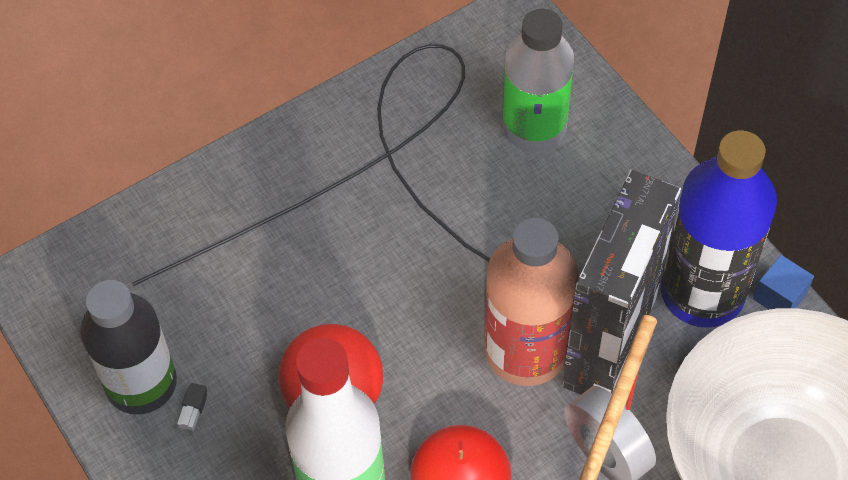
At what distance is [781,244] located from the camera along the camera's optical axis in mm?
1844

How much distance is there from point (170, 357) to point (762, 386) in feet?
1.42

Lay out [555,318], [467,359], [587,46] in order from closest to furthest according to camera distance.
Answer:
1. [555,318]
2. [467,359]
3. [587,46]

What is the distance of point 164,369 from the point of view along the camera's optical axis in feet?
3.77

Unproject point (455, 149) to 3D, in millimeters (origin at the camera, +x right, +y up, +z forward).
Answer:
(25, 73, 1289)

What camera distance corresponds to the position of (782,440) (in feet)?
3.78

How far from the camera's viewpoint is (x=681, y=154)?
1.28 meters

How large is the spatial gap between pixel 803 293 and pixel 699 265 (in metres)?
0.11

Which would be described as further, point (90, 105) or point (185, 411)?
point (90, 105)

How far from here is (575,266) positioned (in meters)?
1.10

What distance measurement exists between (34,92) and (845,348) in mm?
1571

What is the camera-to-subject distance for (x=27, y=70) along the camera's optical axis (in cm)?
242.1

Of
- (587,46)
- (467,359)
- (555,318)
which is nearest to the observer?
(555,318)

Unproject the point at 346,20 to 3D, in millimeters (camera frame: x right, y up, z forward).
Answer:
(-119, 338, 2459)

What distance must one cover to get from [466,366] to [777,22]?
0.62 meters

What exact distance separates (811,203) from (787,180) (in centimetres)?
3.9

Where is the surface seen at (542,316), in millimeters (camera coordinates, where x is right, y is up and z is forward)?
(81, -52, 1087)

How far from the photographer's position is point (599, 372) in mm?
1133

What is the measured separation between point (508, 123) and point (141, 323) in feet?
1.15

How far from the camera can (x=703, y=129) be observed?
1.87m

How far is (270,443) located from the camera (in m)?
1.16

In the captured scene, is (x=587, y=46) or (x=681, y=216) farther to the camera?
(x=587, y=46)
